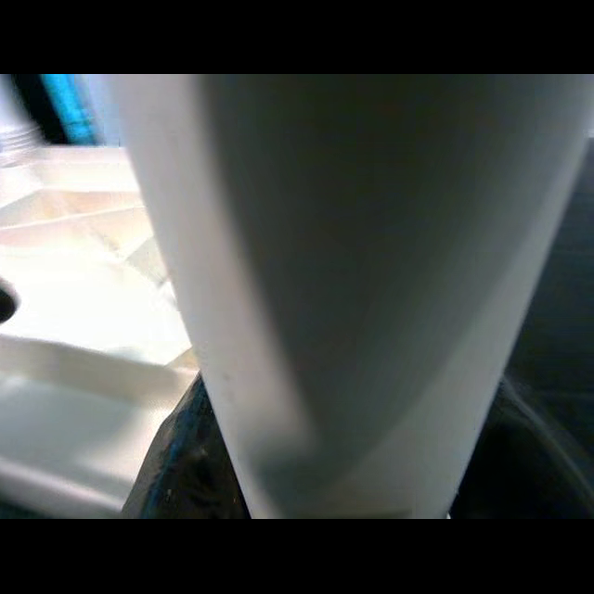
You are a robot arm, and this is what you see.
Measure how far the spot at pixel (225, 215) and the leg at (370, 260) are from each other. Roughly 0.7 inches
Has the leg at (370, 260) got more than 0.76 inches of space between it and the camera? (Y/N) Y
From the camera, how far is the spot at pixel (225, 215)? Roughly 1.8 inches
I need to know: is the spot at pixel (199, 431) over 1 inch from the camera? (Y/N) Y
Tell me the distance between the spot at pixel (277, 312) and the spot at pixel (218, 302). Roughly 0.4 inches
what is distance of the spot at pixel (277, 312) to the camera Roughly 1.9 inches
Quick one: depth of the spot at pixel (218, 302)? Roughly 2.1 inches
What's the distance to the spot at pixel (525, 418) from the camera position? Roughly 2.4 inches
